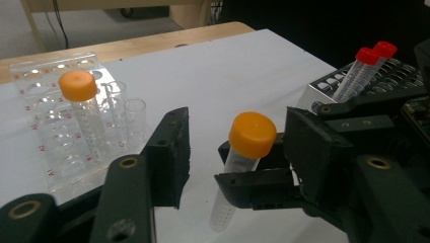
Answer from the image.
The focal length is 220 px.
What's the depth to the surface at x=97, y=13? Roughly is fine.
Answer:
205 centimetres
Which has the larger distance to the camera, the surface at x=168, y=139 or the surface at x=343, y=76?
Answer:
the surface at x=343, y=76
Am I right that the surface at x=316, y=147 is closer to the camera than the surface at x=273, y=101, or not?
Answer:
yes
How far is the surface at x=164, y=163 from me, looking through this camera? Roughly is fine.
Answer:
8 centimetres
Check: the surface at x=83, y=232 nearer than 9.5 centimetres to camera?
Answer:
yes
Using depth, how far is the surface at x=316, y=147 from the surface at x=97, y=13? Roughly is fine.
Answer:
250 centimetres
